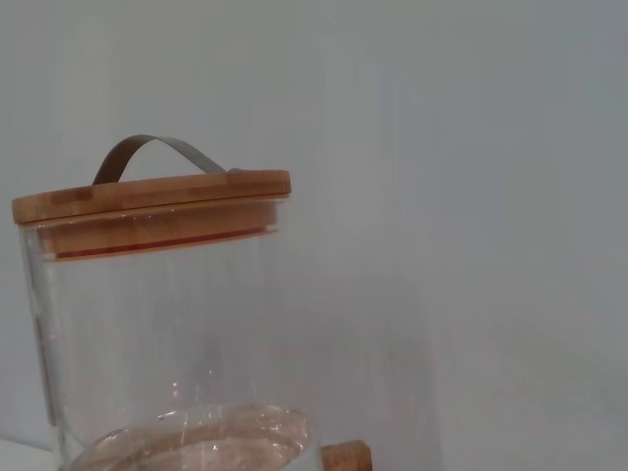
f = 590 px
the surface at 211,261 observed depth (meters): 0.375
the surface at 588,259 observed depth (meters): 0.384
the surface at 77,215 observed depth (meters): 0.280
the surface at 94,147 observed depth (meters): 0.620
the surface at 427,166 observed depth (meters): 0.423
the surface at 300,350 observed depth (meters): 0.493
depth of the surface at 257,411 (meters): 0.388
